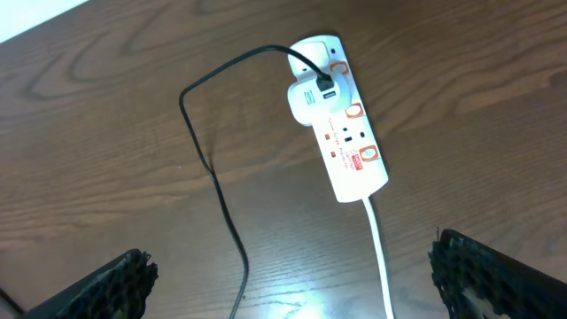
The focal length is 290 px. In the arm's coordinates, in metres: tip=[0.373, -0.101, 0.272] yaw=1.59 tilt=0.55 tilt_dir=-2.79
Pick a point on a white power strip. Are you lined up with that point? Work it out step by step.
White power strip: at (330, 110)
Spot straight below the gripper: (325, 203)
Offset right in the picture ≈ 0.009 m
Offset up in the picture ≈ 0.106 m
Picture right, in the arm's axes = (cos(yaw), sin(yaw)) = (cos(1.59), sin(1.59)) = (-0.019, 1.000)
Picture up, in the arm's axes = (-sin(yaw), cos(yaw)) = (-1.000, -0.019)
Move = offset right * picture right + offset up * picture up = 0.009 * (-0.019, 1.000) + 0.106 * (-1.000, -0.019) = (-0.106, 0.007) m
Target = tip + move = (0.373, -0.101) + (-0.106, 0.007) = (0.267, -0.094) m
Distance to move = sqrt((-0.106)^2 + 0.007^2) = 0.106 m
Lined up (within 0.02 m)? 0.106 >= 0.02, so no
